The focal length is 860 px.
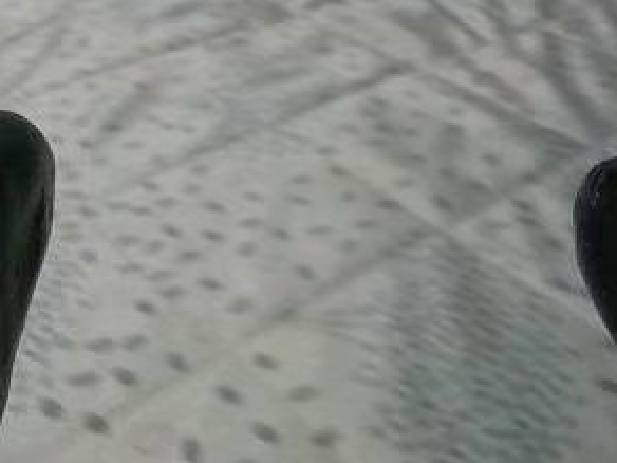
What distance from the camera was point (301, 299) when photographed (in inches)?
11.71

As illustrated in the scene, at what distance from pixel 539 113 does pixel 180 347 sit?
0.719 ft

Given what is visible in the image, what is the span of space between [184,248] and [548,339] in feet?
0.425

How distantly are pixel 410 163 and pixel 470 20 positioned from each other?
0.170m

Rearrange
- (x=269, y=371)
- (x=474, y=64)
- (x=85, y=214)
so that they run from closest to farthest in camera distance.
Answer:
(x=269, y=371)
(x=85, y=214)
(x=474, y=64)

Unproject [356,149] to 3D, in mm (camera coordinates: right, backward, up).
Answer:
(20, -375, 36)

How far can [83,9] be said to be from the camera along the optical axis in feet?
1.637

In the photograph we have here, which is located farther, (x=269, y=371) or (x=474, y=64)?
(x=474, y=64)

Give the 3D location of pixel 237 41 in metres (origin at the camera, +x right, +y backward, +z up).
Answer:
(-0.039, -0.467, 0.105)

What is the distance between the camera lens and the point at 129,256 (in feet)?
1.025

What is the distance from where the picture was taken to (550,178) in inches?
14.22

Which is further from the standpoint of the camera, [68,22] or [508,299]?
[68,22]

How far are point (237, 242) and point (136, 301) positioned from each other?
0.154 ft

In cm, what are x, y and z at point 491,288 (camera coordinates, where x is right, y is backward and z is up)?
(6.3, -30.5, -1.9)

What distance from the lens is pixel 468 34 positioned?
1.576ft

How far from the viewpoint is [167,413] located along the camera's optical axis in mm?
257

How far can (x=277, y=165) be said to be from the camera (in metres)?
0.364

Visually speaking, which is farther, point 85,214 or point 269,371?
point 85,214

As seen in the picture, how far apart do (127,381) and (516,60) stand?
0.287 meters

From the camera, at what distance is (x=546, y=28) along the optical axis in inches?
19.37

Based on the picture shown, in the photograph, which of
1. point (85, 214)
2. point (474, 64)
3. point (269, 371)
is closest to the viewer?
point (269, 371)

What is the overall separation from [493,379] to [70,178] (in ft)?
0.611

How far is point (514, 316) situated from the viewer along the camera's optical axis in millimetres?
294
